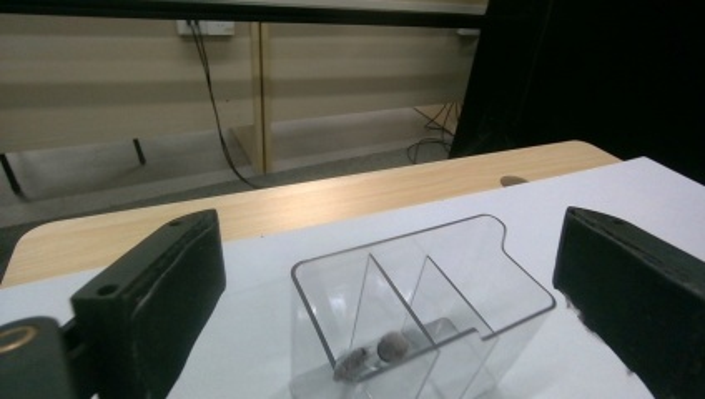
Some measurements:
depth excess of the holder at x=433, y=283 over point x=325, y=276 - 0.033 meters
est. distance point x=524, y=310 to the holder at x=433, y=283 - 0.051 meters
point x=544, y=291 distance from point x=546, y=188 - 0.302 meters
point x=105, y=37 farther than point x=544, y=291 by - 0.855 meters
